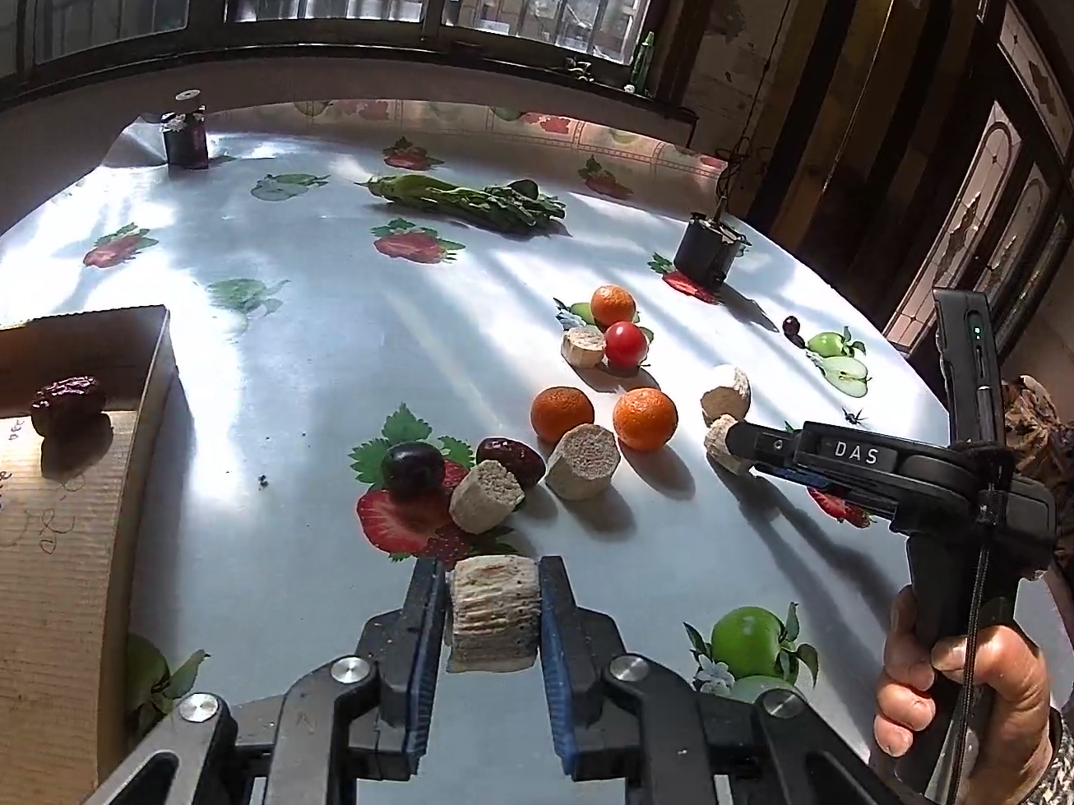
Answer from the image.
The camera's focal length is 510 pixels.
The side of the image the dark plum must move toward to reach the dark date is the left.
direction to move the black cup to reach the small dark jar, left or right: left
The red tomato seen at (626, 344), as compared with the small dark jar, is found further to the right in the image.
